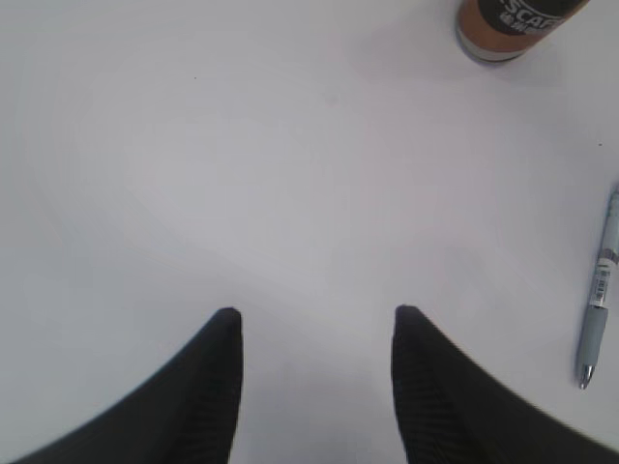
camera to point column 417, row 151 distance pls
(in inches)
12.8 inches
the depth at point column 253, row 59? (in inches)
12.5 inches
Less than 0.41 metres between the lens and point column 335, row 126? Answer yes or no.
yes
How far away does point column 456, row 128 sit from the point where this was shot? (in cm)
33.1 centimetres
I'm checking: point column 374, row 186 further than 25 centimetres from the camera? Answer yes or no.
yes
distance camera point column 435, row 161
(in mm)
326 millimetres
